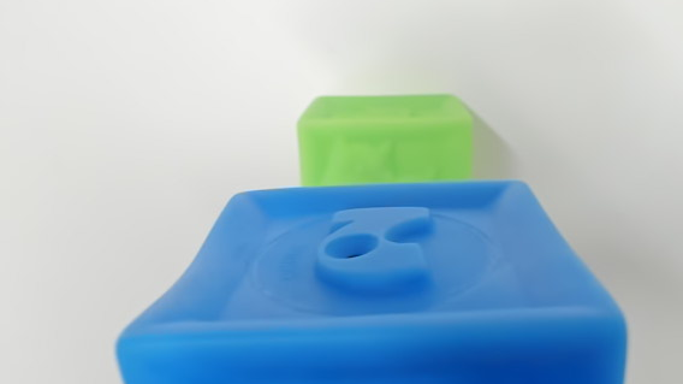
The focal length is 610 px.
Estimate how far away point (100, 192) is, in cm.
24.7
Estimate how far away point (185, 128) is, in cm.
24.1
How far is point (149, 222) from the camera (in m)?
0.25
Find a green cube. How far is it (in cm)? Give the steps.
Location: (404, 137)
Endpoints: (300, 141), (472, 138)
Span in pixels = sqrt((472 - 300)^2 + (141 - 138)^2) = 172 px
Real span ≈ 5.5 cm
Distance = focal length * real span / span in pixels = 610 * 5.5 / 172 = 19.5 cm
